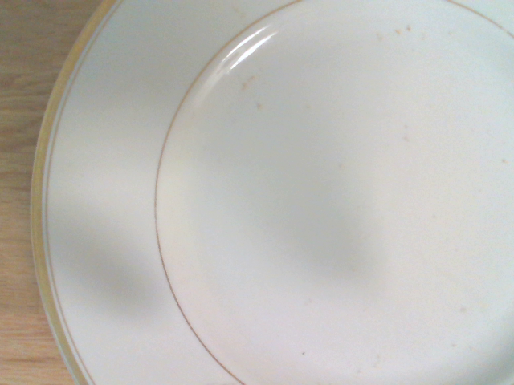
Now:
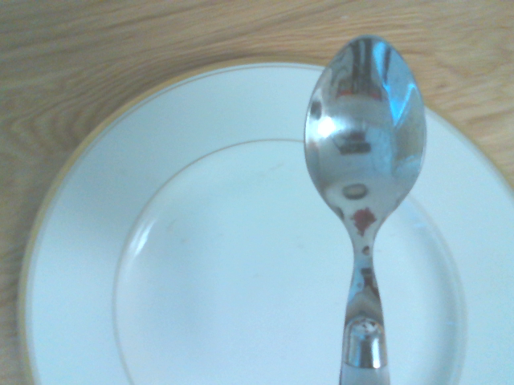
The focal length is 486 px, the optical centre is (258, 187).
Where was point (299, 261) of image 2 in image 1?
[400, 156]
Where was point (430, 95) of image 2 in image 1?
out of view
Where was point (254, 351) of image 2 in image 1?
[323, 254]
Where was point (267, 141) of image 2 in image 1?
out of view
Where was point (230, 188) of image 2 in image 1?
[328, 47]
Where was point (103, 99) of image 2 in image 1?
out of view
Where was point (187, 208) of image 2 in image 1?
[269, 64]
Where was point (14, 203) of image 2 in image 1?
[46, 18]
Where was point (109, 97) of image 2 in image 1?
out of view
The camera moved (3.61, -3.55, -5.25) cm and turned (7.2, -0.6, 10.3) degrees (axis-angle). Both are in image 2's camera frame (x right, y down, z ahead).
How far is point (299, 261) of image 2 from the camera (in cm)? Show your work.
In image 1: (400, 156)
Lens distortion: small
With the camera's turn undone = (400, 156) rotated by (-7.2, 0.6, -10.3) degrees = (403, 191)
Shift in x = 403 − 299 = 104 px
Pixels from centre = 403 − 258 = 145 px
Depth = (focal length × move right − pixels from centre × move ahead) ÷ shift = (486 × 3.61 − 145 × (-5.25)) ÷ 104 = (1754.46 − (-761.25)) ÷ 104 = 2515.71 ÷ 104 = 24.2 cm
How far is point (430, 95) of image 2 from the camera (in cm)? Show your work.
In image 1: out of view, so can't triangulate
Depth ≈ 26.0 cm
